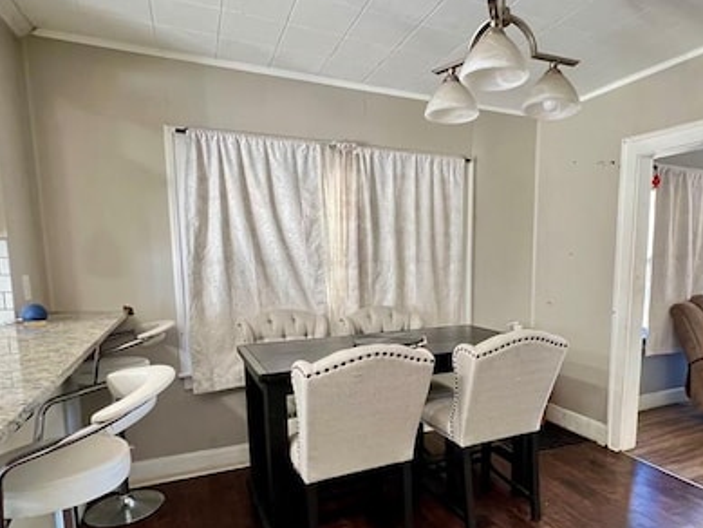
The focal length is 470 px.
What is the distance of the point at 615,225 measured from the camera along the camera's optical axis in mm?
2989

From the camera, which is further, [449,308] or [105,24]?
[449,308]

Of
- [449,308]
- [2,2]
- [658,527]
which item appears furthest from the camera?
[449,308]

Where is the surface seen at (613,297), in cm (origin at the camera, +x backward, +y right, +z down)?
(-299, 179, 23)

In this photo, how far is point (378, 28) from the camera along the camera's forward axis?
2.61m

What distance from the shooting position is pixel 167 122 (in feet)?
10.1

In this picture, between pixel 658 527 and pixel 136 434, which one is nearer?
pixel 658 527

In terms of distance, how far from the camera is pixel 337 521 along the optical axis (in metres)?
2.35

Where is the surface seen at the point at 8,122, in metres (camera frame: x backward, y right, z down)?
(-2.57, -1.57, -0.63)

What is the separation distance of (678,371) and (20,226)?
5.00 metres

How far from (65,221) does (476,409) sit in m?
2.46

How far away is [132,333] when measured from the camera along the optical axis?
2.92m

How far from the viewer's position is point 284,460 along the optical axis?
203 cm

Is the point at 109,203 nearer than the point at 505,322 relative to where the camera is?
Yes

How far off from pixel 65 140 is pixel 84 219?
429 mm

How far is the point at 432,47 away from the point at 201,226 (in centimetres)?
172

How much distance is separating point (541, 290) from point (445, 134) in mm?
1437

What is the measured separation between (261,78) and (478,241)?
6.25ft

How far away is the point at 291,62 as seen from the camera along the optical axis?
3.12 metres

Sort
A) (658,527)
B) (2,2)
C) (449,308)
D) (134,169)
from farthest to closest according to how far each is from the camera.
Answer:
(449,308)
(134,169)
(2,2)
(658,527)

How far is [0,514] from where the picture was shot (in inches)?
44.2

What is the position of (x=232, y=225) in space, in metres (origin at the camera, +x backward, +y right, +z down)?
(-3.15, -0.71, -0.22)

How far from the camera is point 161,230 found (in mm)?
3066
